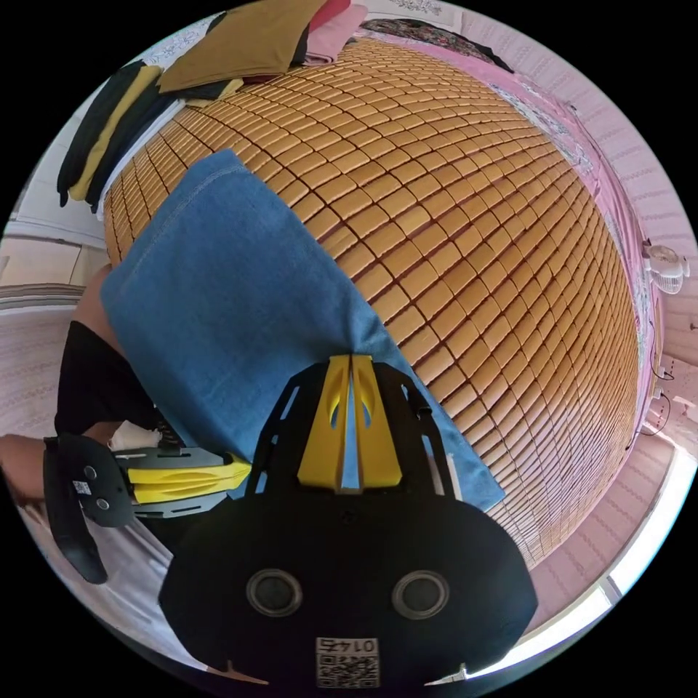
Input: Tell me which of the surface at [477, 365] and the surface at [411, 449] is more distant from the lens. Tell me briefly.
Output: the surface at [477, 365]
Input: What is the direct line distance between the surface at [502, 477] and the surface at [195, 363]? Tell me briefly.
Output: 354 millimetres or so.
Input: How much distance separates the camera from the surface at [502, 477]? Tell me briefly.
Output: 181 millimetres, roughly.
Input: What distance is the surface at [168, 411] from the camera at? Tell me briefly.
Output: The depth is 154 millimetres.
Input: Estimate the distance that separates the surface at [496, 202] and the surface at [168, 411]. Tell me briefly.
Output: I'd say 412 millimetres.
Input: What's the camera's distance to the surface at [195, 363]? Tell me briefly.
Output: Roughly 148 millimetres.
